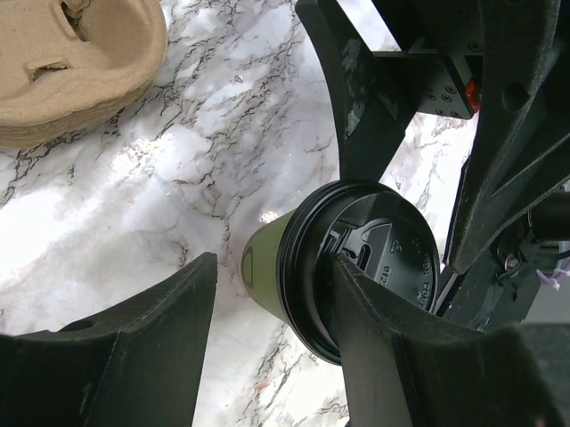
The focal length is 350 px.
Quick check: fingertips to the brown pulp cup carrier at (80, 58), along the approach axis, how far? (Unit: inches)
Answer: approx. 4.0 inches
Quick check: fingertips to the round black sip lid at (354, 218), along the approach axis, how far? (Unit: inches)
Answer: approx. 0.6 inches
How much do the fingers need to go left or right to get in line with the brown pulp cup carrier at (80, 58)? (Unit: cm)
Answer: left 10.4 centimeters
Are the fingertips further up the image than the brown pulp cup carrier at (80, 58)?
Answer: no
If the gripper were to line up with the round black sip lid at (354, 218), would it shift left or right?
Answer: right
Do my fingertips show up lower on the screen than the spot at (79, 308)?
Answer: no
